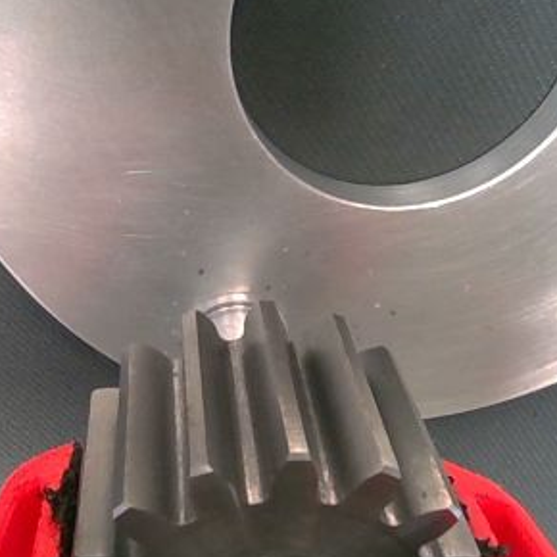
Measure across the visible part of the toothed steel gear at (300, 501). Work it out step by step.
True size: about 3.8 cm
Endpoints: (75, 538), (445, 478)
Apparent size = sqrt((445 - 75)^2 + (538 - 478)^2) = 375 px
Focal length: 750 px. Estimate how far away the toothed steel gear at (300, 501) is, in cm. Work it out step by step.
Distance = focal length * true size / apparent size = 750 * 3.8 / 375 = 7.6 cm
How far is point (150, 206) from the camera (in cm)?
11.0
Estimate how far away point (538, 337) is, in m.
0.122
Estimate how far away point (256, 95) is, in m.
0.108
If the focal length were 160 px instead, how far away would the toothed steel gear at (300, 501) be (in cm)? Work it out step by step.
Distance = focal length * true size / apparent size = 160 * 3.8 / 375 = 1.6 cm
